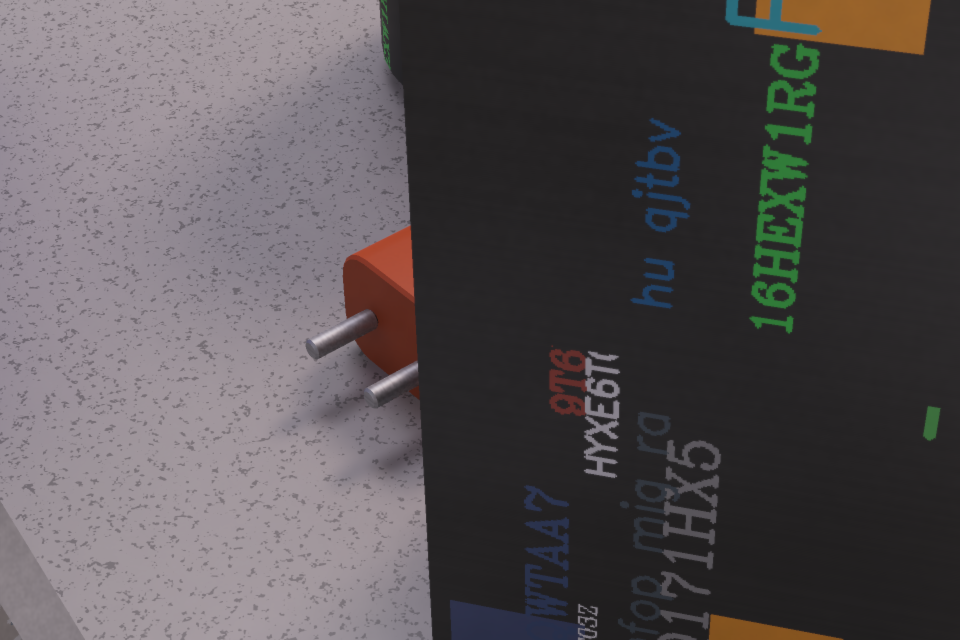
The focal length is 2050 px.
I need the actual distance from point column 921, row 445 to point column 394, row 126, not the on-screen one. Give it in centimetres.
Answer: About 21.5 centimetres, straight-line.
Checking: how far is point column 779, row 7 from my camera right now in centimetres?
Answer: 25.8 centimetres from the camera.
Depth estimate for point column 105, row 539, please. Give it in centimetres.
Answer: Approximately 38.1 centimetres.
quick q: point column 6, row 543 under 20 centimetres from the cam? Yes or no?
Answer: no
is point column 661, row 500 further away than 53 centimetres from cam
Yes or no?
Answer: no
Point column 394, row 126 — depth in centimetres?
Answer: I'd say 48.4 centimetres.
Out of point column 4, row 126 and point column 921, row 445, which is closer in?
Answer: Closer: point column 921, row 445
